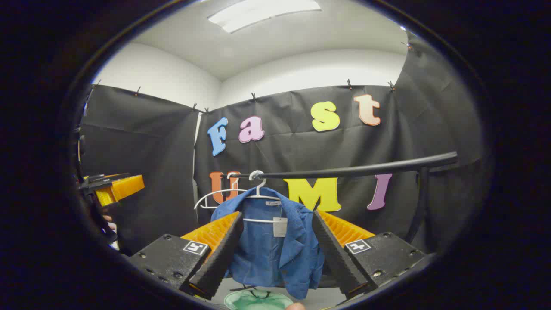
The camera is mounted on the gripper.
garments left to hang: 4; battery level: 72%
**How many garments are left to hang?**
4 garments

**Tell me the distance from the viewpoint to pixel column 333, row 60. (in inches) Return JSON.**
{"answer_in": 47.6}

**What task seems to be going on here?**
hanging clothing on a rail

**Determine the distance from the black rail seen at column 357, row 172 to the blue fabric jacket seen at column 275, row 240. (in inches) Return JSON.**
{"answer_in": 16.2}

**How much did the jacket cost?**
The photo can't show what the jacket cost, so I can't tell.

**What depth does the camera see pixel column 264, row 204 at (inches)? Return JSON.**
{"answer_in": 17.2}

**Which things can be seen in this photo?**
A blue jacket, white hangers, a black rail, colourful letters, black curtains, a ceiling light and gripper fingers are in view.

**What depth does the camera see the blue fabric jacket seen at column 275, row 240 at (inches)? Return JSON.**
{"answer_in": 16.7}

